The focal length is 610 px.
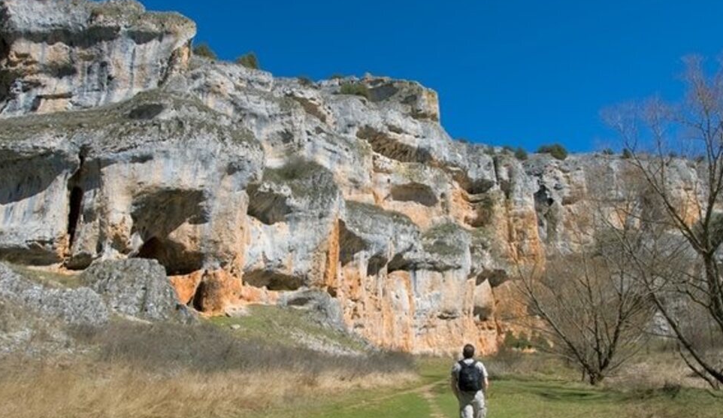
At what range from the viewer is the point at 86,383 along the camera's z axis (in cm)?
1179

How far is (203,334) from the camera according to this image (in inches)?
899

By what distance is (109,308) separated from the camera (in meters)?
23.6

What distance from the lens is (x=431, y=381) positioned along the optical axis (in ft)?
91.0

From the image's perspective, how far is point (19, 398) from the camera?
1006cm

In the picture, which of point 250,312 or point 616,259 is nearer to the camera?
point 616,259

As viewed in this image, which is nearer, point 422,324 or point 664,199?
point 664,199

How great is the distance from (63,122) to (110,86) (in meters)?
7.01

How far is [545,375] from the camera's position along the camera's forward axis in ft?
102

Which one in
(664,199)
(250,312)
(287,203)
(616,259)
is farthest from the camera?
(287,203)

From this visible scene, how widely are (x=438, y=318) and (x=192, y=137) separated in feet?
97.2

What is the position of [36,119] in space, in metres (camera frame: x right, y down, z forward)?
(-18.25, -5.00, 33.64)

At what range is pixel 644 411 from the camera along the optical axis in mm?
13126

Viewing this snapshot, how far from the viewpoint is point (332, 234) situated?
137 ft

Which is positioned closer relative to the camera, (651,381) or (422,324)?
(651,381)

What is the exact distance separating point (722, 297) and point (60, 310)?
64.7 feet

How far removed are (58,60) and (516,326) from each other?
49492 millimetres

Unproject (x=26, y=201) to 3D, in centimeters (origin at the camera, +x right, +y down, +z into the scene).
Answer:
(-1726, -37, 3082)

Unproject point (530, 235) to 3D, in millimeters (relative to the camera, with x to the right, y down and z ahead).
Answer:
(18218, 2897, 67347)

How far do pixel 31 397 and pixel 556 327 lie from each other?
2077 centimetres

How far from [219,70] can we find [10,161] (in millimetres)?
16654

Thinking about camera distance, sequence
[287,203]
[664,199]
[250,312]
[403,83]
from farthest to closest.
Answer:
[403,83] → [287,203] → [250,312] → [664,199]

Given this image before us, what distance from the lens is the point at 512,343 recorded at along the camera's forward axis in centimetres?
6085
